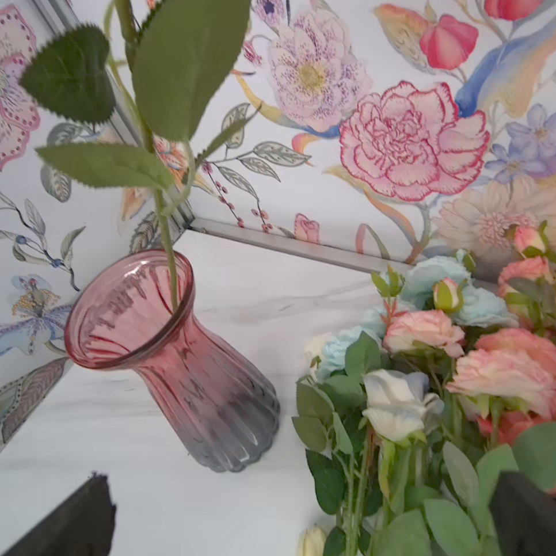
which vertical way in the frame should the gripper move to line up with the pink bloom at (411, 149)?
up
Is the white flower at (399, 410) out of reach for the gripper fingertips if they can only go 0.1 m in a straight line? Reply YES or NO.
YES
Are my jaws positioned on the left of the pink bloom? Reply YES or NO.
YES
